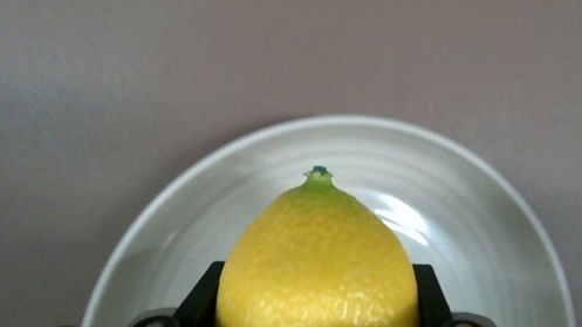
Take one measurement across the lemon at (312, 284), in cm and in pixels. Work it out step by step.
Physical size ≈ 5.5 cm
Edges: (219, 284), (417, 284)
Apparent size = 417 − 219 = 198 px
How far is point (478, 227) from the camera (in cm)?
19.5
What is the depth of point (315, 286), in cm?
11.0
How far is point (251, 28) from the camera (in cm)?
20.0
